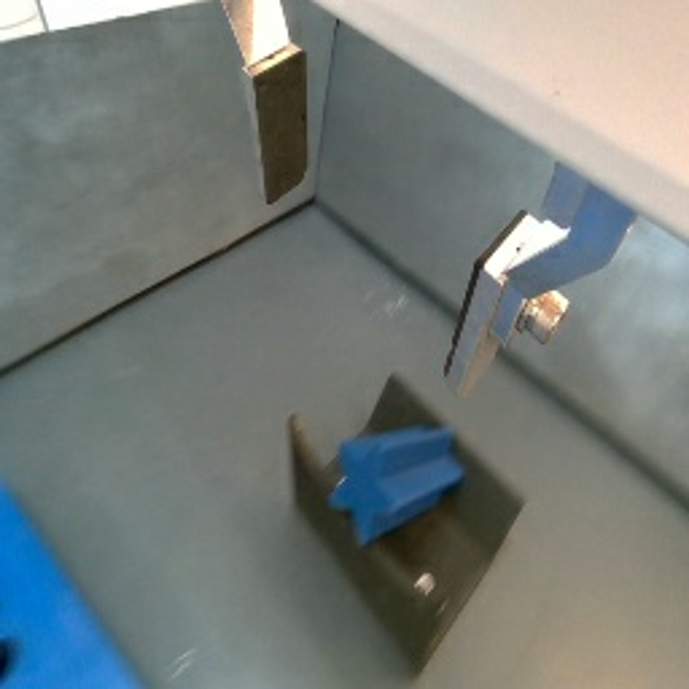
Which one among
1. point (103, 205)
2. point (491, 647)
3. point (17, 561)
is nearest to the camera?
point (17, 561)

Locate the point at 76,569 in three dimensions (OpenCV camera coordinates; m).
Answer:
(-0.177, 0.113, 0.284)

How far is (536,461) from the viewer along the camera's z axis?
342 mm

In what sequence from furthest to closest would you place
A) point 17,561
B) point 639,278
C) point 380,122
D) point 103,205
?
point 380,122 > point 103,205 > point 639,278 > point 17,561

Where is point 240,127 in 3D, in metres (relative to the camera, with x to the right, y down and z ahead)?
(-0.114, -0.197, 0.503)

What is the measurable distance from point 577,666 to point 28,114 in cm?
55.7

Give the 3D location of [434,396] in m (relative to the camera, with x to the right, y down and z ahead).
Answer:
(0.088, 0.033, 0.377)

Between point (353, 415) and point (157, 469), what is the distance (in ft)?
0.530

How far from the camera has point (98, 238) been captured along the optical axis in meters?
0.420

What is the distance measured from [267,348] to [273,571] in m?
0.168

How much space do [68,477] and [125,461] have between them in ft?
0.136

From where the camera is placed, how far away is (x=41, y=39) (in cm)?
40.5

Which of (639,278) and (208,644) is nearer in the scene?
(208,644)

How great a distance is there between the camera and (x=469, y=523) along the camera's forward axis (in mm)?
296

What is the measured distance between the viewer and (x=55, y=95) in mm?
407

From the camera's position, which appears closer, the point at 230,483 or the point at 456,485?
the point at 456,485

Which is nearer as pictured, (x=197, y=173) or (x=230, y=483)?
(x=230, y=483)

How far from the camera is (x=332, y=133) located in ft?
1.813

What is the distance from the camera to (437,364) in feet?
1.311

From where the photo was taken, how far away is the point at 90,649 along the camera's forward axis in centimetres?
21.1

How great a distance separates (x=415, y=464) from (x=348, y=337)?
0.172 metres

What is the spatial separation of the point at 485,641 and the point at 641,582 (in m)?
0.119

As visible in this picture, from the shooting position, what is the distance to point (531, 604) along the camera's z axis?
0.911ft
